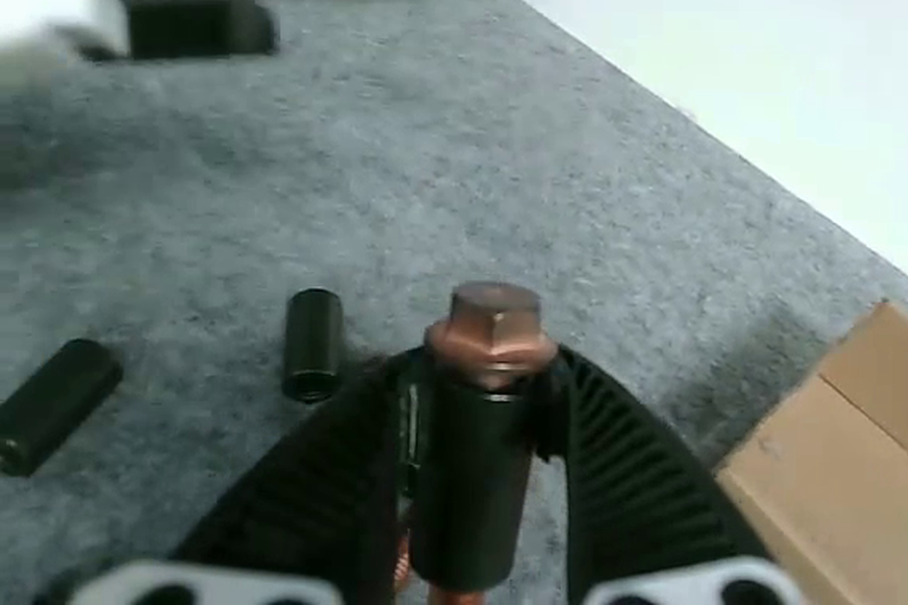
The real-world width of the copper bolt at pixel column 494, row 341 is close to nineteen millimetres.
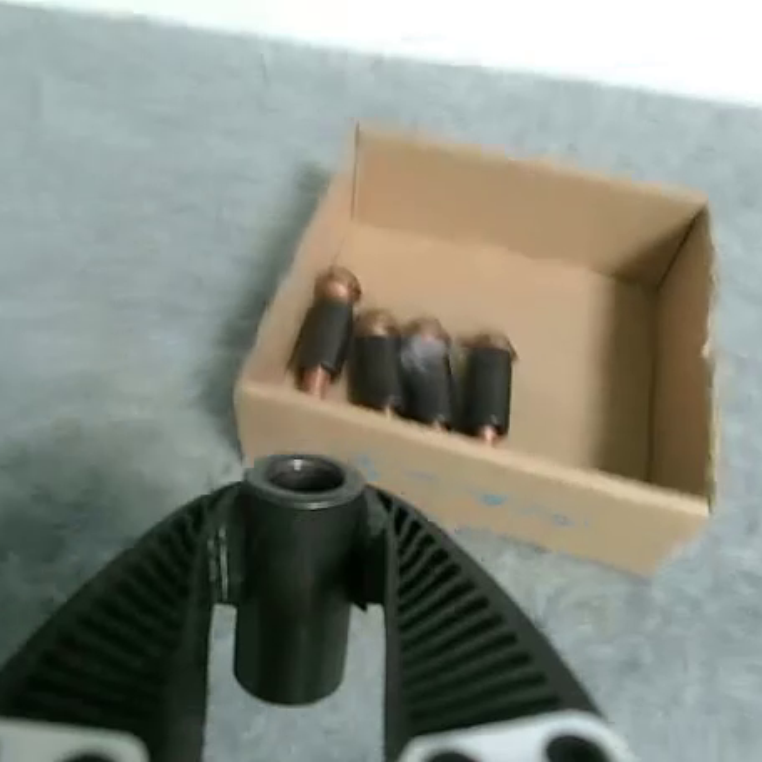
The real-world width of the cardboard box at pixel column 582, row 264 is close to one hundred fifty-three millimetres.
